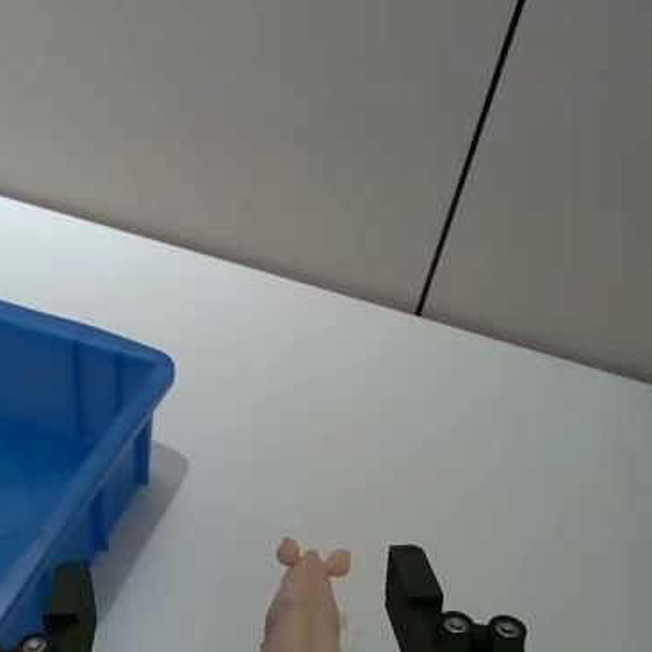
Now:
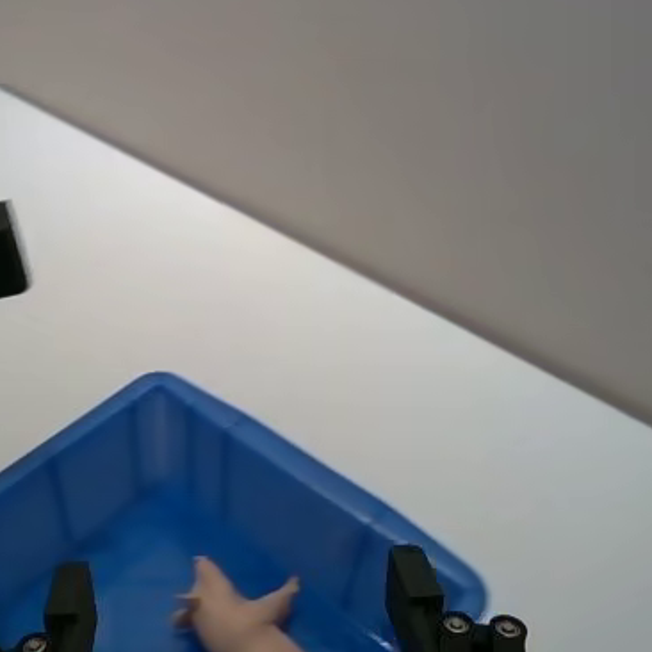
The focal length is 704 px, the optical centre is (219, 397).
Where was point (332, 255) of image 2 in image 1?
[29, 202]
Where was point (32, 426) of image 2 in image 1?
out of view
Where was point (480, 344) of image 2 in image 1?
[164, 246]
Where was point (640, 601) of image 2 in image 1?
[307, 386]
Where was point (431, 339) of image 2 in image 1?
[125, 248]
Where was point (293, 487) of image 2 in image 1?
[13, 334]
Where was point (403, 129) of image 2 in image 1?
[60, 74]
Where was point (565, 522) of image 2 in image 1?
[248, 350]
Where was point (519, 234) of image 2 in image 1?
[170, 147]
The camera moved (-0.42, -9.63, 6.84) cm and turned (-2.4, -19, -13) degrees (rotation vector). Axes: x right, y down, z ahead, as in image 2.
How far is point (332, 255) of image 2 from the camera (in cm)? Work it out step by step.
Same point in image 1: (29, 202)
Lens distortion: small
Without the rotation = (29, 202) rotated by (2.4, 19, 13) degrees = (315, 163)
Shift in y = 163 - 255 = -92 px
Pixels from centre = 163 - 397 = -234 px
Depth = (focal length × move down - pixels from centre × move ahead) / shift = (704 × (-9.63) - (-234) × 6.84) / (-92) = (-6779.52 - (-1600.56)) / (-92) = -5178.96 / (-92) = 56.3 cm
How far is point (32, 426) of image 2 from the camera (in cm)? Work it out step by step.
Same point in image 1: out of view, so can't triangulate
Depth ≈ 41.3 cm
